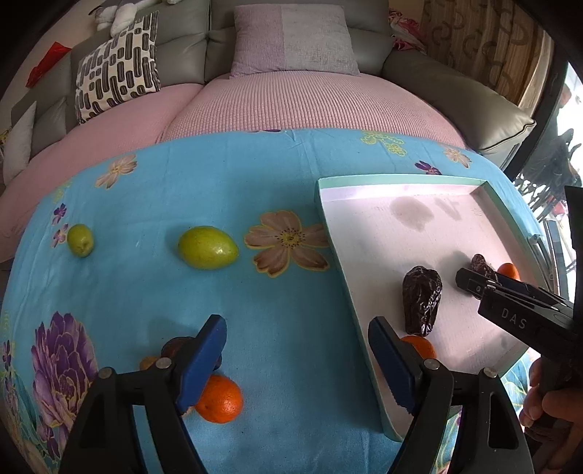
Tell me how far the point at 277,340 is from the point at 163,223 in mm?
170

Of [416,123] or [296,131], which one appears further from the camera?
[416,123]

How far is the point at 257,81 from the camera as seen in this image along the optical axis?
44.4 cm

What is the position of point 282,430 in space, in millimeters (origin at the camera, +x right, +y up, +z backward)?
(-9, -124, -125)

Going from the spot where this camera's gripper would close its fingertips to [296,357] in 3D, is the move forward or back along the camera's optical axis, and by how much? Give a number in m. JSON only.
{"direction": "forward", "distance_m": 0.023}

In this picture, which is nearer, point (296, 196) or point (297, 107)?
point (296, 196)

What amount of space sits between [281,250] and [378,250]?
9.0 centimetres

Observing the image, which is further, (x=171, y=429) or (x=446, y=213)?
(x=446, y=213)

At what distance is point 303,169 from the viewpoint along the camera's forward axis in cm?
25.9

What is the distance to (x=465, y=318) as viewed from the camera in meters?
0.17

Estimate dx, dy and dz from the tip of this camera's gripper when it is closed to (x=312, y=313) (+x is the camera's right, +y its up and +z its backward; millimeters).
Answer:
(14, -10, -42)

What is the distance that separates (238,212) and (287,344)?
13.9 centimetres

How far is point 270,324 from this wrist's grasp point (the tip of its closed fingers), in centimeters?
4.4

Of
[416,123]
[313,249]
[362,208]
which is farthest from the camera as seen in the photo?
[416,123]

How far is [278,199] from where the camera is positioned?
9.18 inches

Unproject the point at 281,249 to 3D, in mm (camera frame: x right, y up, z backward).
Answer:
(-12, 7, -203)

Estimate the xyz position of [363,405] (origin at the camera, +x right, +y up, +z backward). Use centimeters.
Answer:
(5.1, -11.1, -13.5)

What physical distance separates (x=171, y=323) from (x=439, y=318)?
235 millimetres

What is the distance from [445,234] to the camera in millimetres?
216

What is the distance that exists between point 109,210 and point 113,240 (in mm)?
59

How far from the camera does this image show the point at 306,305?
17.6 cm

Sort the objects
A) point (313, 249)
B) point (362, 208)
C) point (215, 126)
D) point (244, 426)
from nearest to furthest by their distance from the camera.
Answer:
point (244, 426) → point (313, 249) → point (362, 208) → point (215, 126)

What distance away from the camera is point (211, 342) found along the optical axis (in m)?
0.10

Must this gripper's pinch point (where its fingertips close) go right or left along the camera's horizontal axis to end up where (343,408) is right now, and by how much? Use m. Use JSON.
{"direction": "right", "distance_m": 0.036}

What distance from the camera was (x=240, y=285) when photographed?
18.2 centimetres

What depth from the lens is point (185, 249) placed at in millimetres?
169

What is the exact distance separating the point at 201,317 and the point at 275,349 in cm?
6.5
